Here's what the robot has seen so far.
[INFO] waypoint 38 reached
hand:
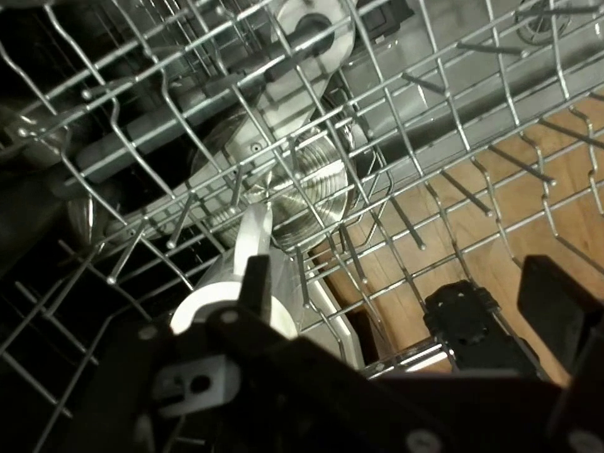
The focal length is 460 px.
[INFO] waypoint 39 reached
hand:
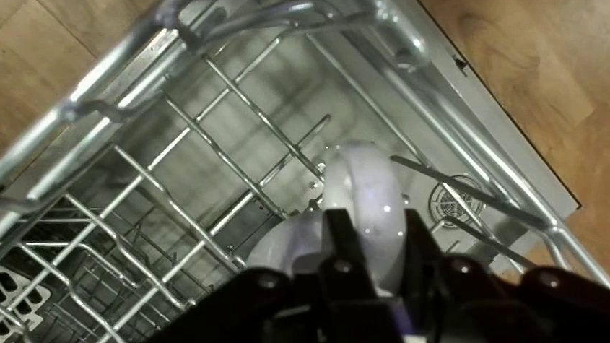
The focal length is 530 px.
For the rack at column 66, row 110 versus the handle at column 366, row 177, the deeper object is the handle.
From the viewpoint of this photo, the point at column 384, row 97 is 732 mm away.
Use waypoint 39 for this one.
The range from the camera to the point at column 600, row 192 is 1046 mm.
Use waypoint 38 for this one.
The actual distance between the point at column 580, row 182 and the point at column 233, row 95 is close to 974 mm.
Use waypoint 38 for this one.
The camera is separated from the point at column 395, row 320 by 1177 mm.
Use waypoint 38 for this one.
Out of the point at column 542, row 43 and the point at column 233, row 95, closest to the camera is the point at column 233, row 95.
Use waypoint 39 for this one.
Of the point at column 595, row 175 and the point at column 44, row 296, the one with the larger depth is the point at column 595, row 175.
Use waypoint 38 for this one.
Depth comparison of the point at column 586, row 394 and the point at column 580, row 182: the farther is the point at column 580, row 182.
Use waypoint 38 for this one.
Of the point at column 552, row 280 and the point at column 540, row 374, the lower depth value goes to the point at column 552, row 280.
